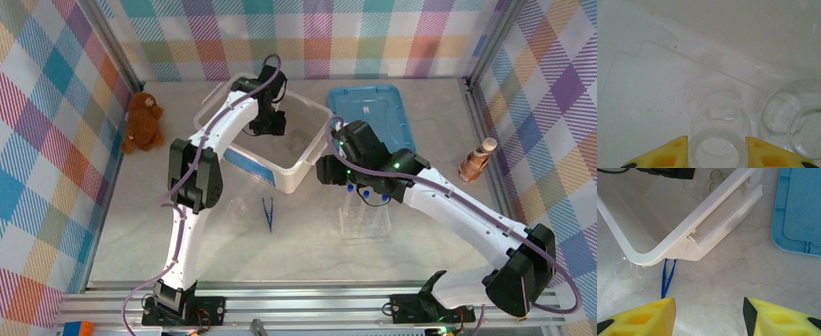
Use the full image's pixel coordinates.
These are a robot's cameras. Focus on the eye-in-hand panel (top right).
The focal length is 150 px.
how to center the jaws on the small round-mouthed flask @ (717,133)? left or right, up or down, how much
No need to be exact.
Go 1 millimeter left and 21 millimeters up.
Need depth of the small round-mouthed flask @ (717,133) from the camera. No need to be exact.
The camera is 74 millimeters from the small round-mouthed flask @ (717,133).
